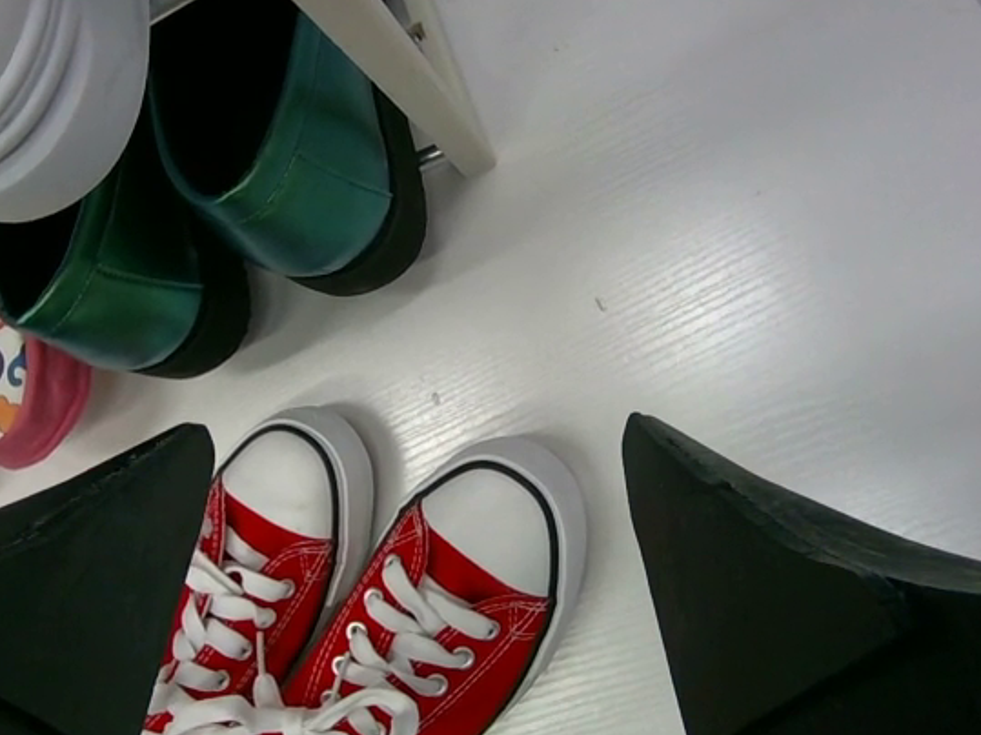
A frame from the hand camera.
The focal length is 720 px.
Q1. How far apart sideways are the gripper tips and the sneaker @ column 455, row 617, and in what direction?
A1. About 1.2 cm right, I think.

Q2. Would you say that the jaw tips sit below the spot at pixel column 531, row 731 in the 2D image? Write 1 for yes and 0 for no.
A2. 0.

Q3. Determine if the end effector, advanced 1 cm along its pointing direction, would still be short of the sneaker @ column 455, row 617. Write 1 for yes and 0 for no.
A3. 1

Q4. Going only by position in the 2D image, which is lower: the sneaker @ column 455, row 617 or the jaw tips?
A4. In the 2D image, the sneaker @ column 455, row 617 appears lower than the jaw tips.

